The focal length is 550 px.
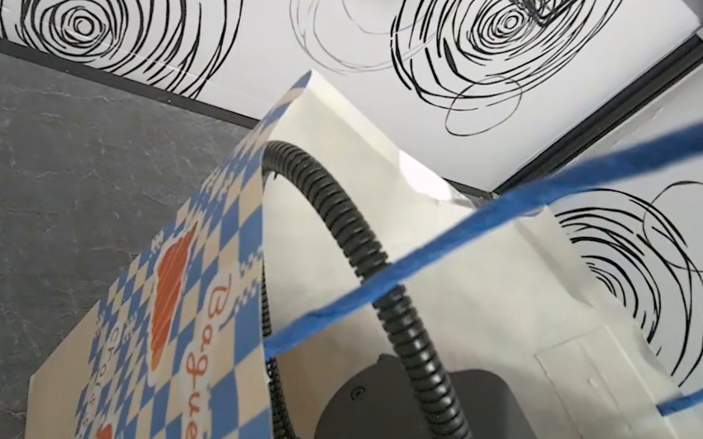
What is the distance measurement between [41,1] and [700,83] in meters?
0.884

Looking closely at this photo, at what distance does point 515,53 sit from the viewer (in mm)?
752

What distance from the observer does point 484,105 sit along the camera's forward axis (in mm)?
823

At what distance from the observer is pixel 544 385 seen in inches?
11.64

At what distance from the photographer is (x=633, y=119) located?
91.2 centimetres

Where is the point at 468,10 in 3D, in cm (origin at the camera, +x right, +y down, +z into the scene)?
(14.0, -23.9, 66.3)

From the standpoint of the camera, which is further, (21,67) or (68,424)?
(21,67)

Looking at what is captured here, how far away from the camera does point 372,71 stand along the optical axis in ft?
2.259

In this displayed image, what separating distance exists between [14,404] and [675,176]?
87.9 centimetres

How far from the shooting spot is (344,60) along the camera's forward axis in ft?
2.162

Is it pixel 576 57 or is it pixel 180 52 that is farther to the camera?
pixel 576 57

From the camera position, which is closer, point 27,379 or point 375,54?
point 27,379

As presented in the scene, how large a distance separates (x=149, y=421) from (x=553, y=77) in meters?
0.789

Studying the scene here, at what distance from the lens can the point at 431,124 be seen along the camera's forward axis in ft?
2.665

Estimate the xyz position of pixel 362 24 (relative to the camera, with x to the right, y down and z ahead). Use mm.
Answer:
(11, -213, 627)

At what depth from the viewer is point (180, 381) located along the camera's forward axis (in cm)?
15.1

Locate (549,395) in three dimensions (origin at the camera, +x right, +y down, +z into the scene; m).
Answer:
(0.096, 0.079, 0.294)

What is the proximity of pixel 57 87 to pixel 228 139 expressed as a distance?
0.589ft

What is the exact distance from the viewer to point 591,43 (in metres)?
0.785

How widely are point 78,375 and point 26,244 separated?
16.4cm

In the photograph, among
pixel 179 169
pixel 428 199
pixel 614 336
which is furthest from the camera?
pixel 179 169

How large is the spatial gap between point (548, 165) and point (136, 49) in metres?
0.711

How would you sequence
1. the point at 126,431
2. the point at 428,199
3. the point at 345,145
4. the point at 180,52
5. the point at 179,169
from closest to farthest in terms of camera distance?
1. the point at 126,431
2. the point at 345,145
3. the point at 428,199
4. the point at 179,169
5. the point at 180,52
